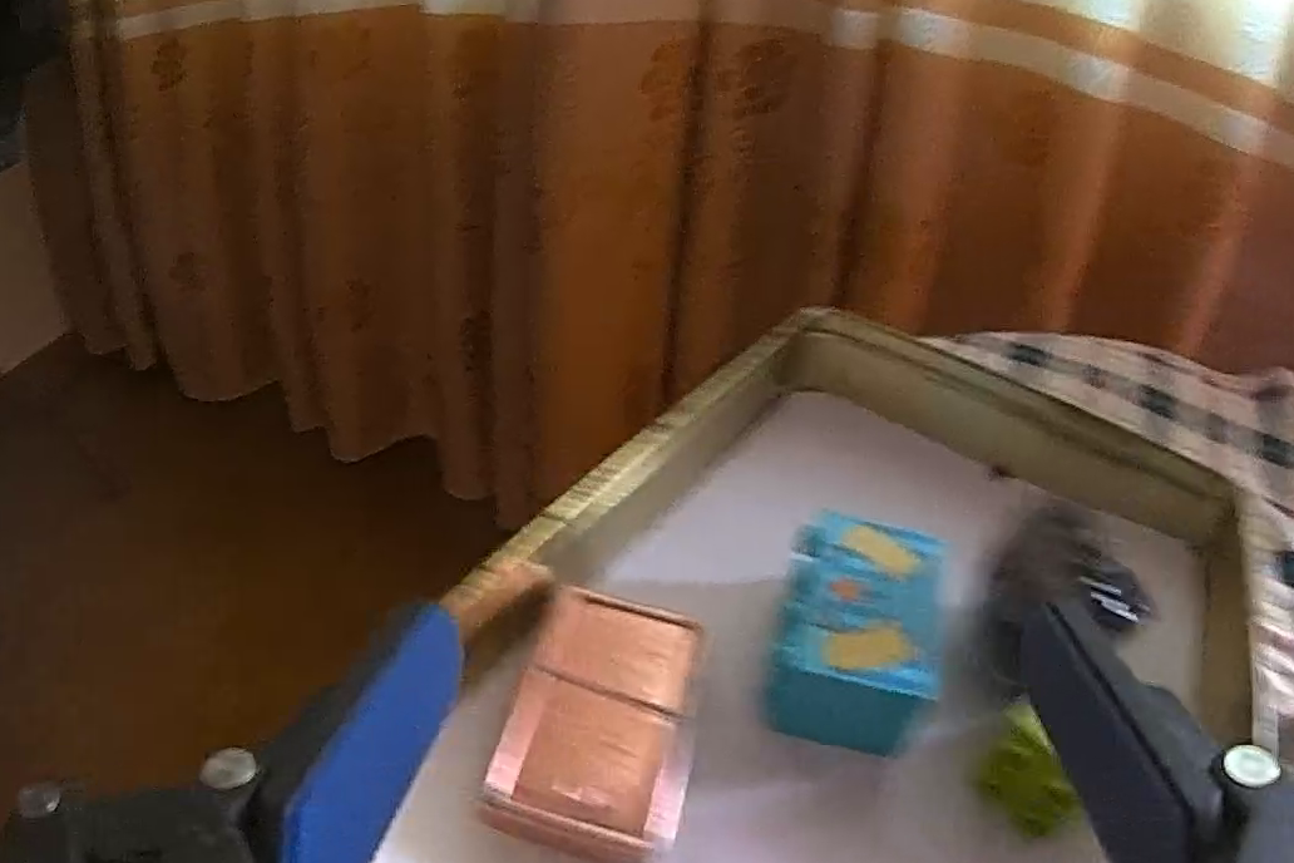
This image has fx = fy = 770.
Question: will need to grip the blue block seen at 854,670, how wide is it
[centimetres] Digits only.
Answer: 4.4

